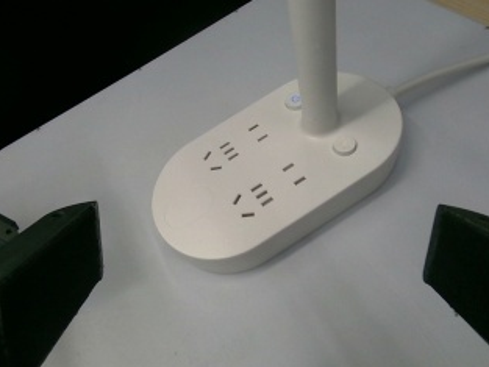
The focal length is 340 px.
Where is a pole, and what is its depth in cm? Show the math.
Pixel: (314, 64)
Edges: (298, 68), (336, 66)
Size in the image = sqrt((336 - 298)^2 + (68 - 66)^2) = 38 px
True size ≈ 2.1 cm
Distance = focal length * true size / size in the image = 340 * 2.1 / 38 = 18.8 cm
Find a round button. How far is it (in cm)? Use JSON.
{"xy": [346, 144], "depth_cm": 21.6}
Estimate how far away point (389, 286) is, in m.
0.196
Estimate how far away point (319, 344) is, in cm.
19.1
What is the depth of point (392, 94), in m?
0.250
